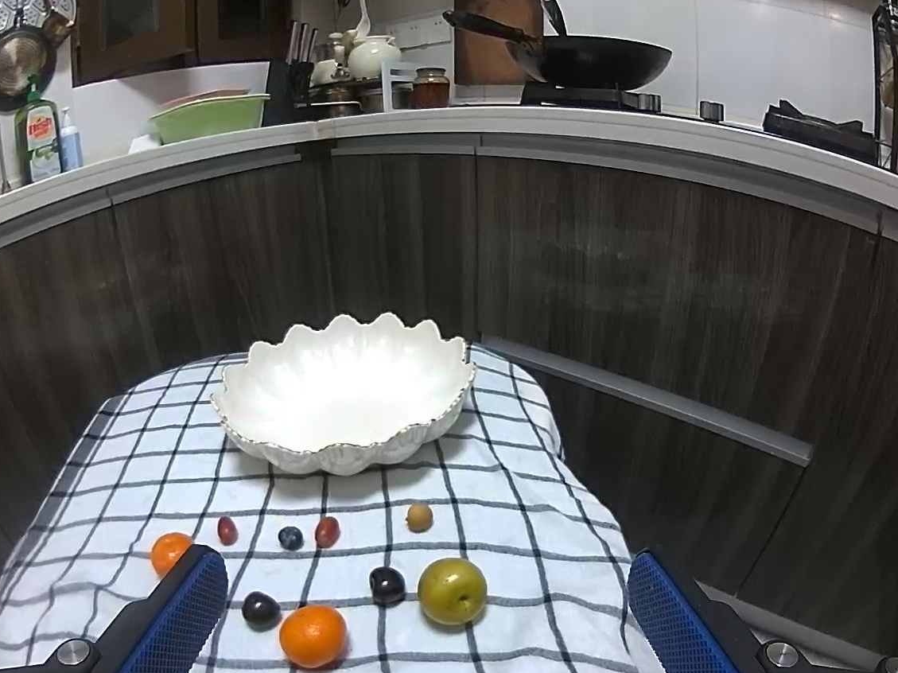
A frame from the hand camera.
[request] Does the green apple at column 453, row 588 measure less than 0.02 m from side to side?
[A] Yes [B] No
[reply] B
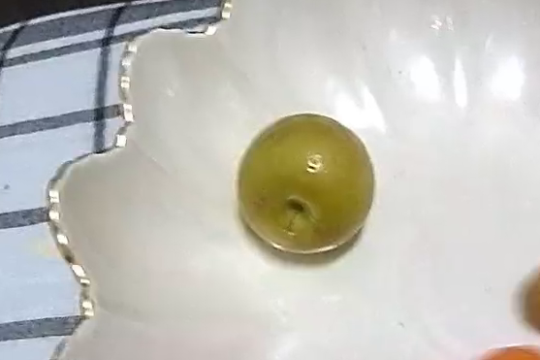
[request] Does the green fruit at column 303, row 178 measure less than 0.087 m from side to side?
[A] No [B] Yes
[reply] B
